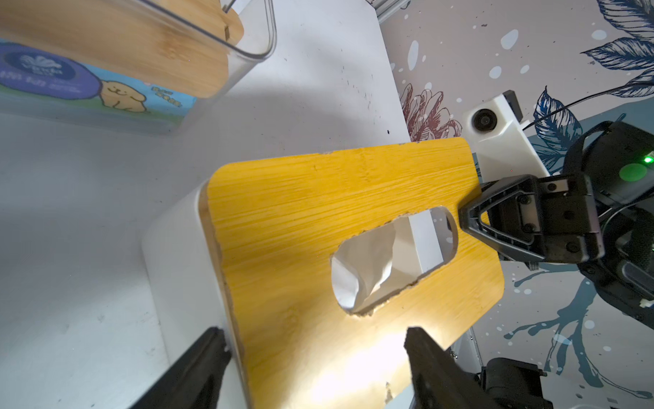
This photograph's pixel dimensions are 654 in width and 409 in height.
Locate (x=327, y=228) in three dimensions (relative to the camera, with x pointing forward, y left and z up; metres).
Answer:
(0.119, 0.000, -0.011)

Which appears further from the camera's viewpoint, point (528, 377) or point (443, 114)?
point (443, 114)

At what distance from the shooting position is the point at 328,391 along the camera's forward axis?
0.11 metres

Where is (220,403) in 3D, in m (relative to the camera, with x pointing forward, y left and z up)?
(0.103, 0.045, -0.079)

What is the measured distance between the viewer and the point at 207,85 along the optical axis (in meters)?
0.14

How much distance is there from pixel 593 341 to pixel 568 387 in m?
0.32

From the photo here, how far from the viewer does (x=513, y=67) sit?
0.54 metres

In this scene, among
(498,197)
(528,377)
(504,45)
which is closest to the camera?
(498,197)

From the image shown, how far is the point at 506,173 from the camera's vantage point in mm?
245

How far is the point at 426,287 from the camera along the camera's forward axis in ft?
0.51

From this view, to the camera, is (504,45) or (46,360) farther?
(504,45)

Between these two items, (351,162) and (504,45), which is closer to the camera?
(351,162)

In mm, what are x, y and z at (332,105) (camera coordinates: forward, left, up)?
(369, -8, 142)

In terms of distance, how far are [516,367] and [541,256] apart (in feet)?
0.99

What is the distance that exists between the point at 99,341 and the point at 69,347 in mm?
12

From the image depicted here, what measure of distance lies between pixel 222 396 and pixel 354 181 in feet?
0.36

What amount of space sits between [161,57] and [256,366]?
14.1 cm

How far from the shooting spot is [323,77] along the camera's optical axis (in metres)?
0.36

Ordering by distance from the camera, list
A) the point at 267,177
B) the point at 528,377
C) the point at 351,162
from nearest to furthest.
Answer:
the point at 267,177 → the point at 351,162 → the point at 528,377

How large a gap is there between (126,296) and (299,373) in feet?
0.39

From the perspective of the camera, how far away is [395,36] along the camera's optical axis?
0.67 metres

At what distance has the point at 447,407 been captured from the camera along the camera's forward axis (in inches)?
2.76

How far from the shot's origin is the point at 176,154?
181 mm
